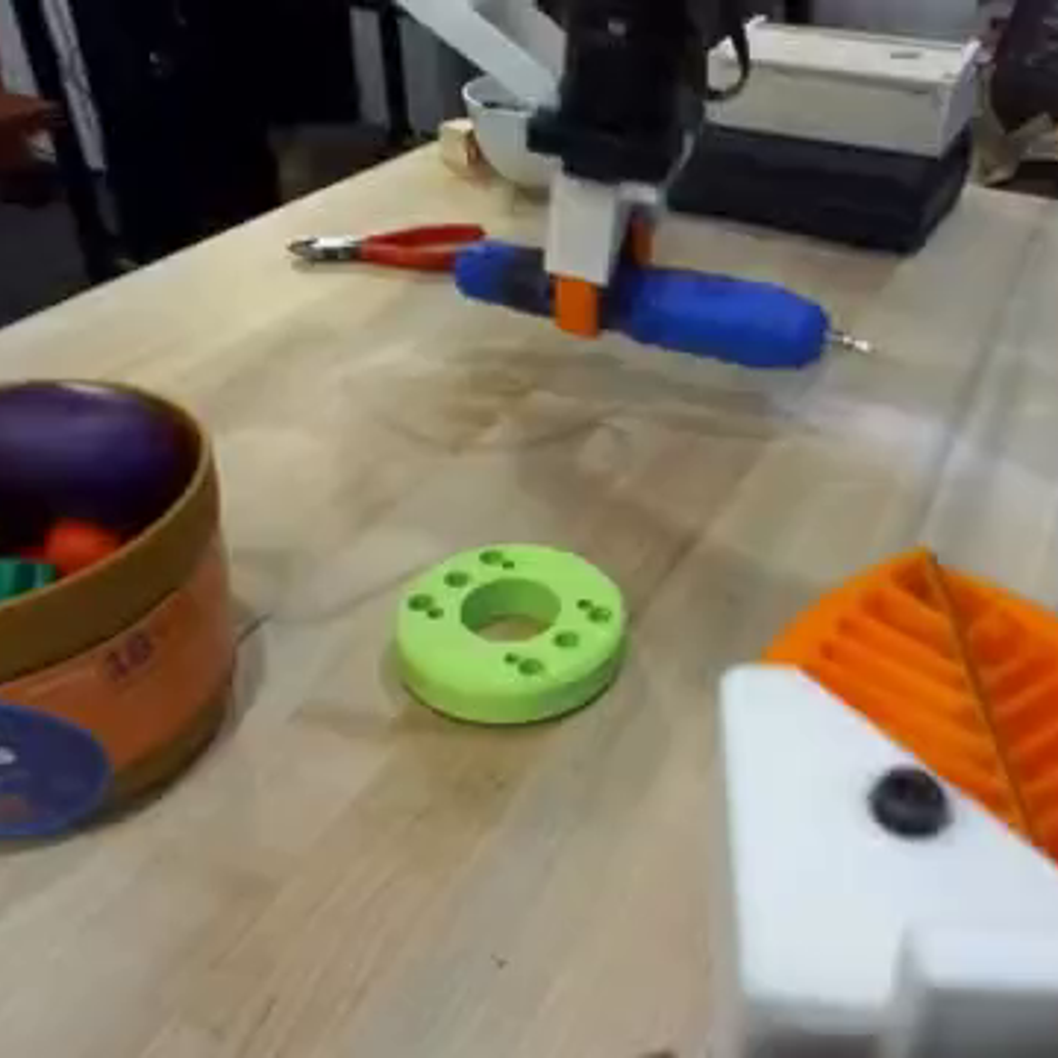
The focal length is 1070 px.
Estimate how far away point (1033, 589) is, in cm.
46.5
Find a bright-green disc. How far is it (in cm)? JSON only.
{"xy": [512, 615], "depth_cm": 42.8}
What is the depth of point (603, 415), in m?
0.57
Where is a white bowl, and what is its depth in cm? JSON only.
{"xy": [498, 136], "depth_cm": 81.5}
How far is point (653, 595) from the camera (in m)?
0.45
